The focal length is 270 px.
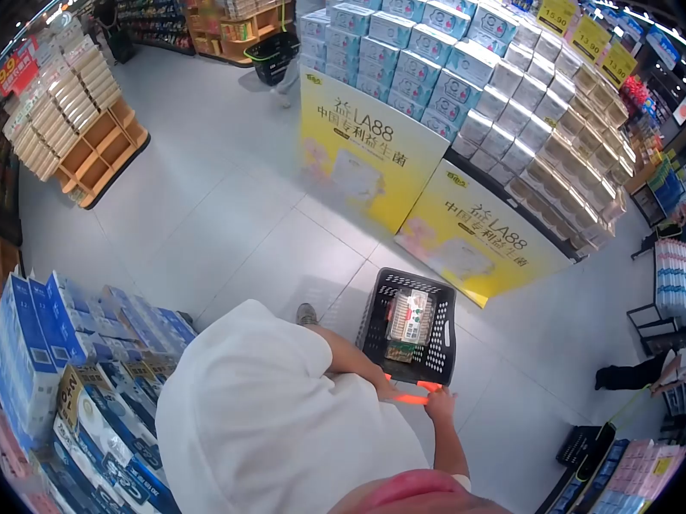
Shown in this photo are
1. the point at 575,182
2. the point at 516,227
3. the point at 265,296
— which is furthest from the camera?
the point at 265,296

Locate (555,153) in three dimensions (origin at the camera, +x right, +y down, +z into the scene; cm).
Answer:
(74.2, -34.2, 64.7)

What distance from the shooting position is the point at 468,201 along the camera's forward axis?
1.074 metres

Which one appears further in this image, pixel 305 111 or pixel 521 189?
pixel 305 111

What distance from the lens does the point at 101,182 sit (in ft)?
5.072

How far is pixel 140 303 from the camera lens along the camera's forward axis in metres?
1.007

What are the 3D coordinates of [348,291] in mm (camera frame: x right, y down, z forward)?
(30, 205, 1580)

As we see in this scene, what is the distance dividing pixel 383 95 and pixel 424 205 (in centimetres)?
59.4

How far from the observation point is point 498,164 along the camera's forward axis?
2.715ft

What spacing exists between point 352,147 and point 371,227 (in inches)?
21.81

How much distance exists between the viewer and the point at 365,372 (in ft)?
1.688

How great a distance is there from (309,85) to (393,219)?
915 millimetres

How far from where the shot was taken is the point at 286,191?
1.770 metres

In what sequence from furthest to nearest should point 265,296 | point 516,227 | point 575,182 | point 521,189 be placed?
point 265,296 → point 516,227 → point 521,189 → point 575,182

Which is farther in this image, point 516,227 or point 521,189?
point 516,227

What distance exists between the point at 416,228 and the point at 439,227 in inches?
7.12

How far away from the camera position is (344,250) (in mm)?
1676

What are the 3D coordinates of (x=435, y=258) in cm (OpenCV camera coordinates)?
(60.2, 1.1, 166.5)

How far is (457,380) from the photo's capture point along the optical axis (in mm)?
1714

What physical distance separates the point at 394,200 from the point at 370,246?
36.4 cm

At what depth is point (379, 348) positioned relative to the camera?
145.2 centimetres

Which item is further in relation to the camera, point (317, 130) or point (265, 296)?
point (265, 296)

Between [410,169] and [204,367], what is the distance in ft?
3.897
